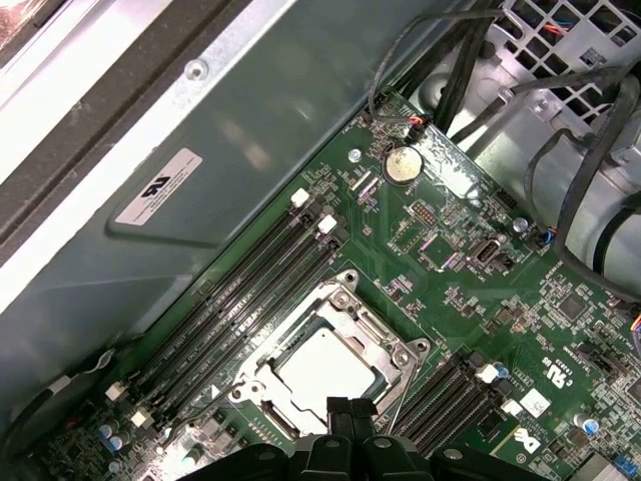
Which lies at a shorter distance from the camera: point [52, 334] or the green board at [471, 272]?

Point [52, 334] is the nearer one.

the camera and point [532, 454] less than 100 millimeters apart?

No

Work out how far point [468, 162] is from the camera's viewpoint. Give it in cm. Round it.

That's 22 centimeters.

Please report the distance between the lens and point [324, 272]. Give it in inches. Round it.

9 inches from the camera.

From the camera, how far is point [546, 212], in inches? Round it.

Approximately 9 inches.

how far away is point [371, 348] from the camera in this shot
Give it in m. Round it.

0.22 meters.

